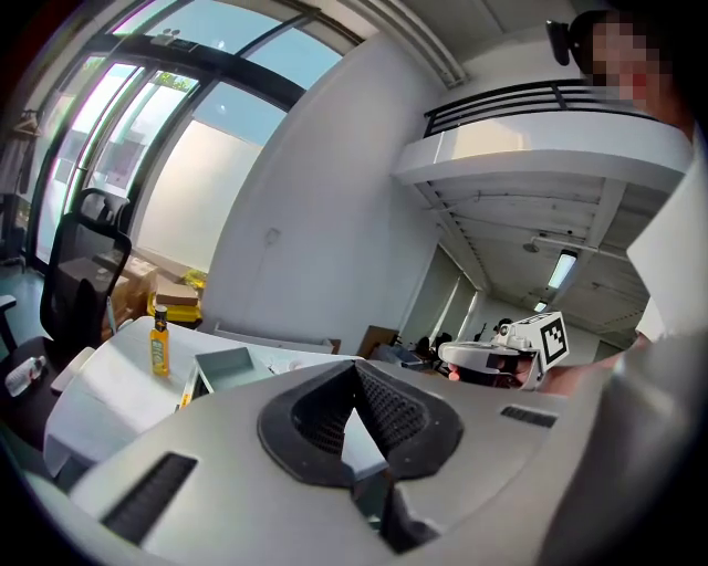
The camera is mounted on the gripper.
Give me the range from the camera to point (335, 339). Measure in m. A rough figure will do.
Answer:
1.8
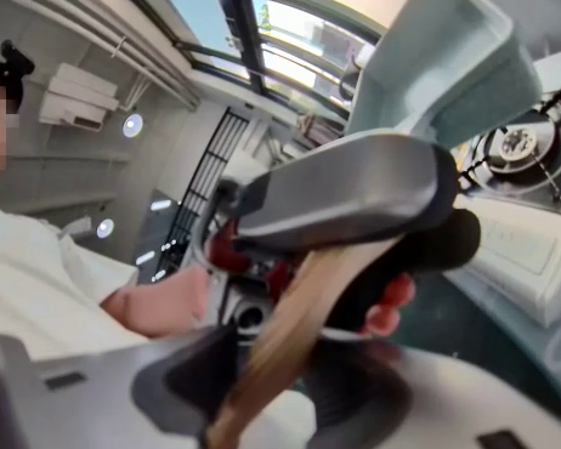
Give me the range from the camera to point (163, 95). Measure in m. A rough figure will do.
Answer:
4.5
